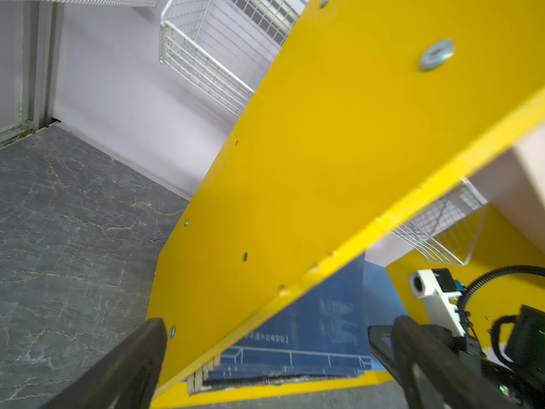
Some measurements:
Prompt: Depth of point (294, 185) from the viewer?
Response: About 12.9 centimetres.

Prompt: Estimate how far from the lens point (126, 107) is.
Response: About 44.5 centimetres.

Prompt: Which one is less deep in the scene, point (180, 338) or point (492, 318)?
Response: Point (180, 338).

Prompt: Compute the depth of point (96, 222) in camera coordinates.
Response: About 37.8 centimetres.

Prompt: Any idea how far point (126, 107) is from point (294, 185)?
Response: About 46.4 centimetres.

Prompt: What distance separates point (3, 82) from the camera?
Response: About 37.0 centimetres.

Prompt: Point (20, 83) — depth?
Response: About 39.3 centimetres.

